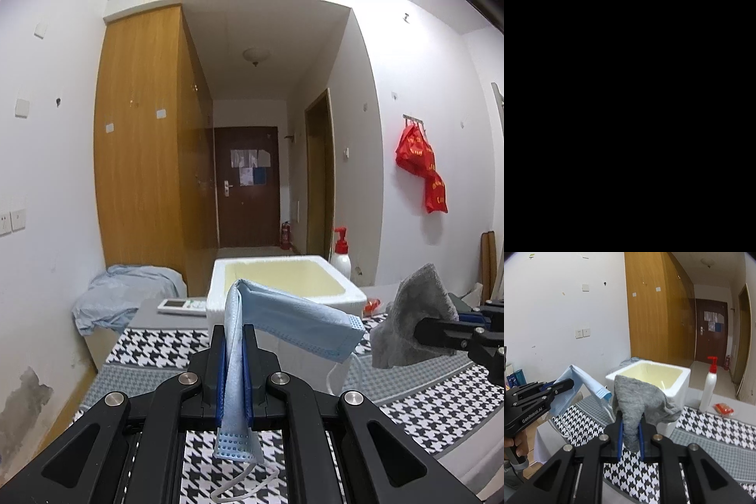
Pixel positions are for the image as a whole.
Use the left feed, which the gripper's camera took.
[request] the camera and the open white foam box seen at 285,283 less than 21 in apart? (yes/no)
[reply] yes
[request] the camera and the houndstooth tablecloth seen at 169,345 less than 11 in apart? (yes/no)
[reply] no
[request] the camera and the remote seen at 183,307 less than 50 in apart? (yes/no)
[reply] yes
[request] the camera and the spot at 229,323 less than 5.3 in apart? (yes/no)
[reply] yes
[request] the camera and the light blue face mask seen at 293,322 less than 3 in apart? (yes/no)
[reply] no
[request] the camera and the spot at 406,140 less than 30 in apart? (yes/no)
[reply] no
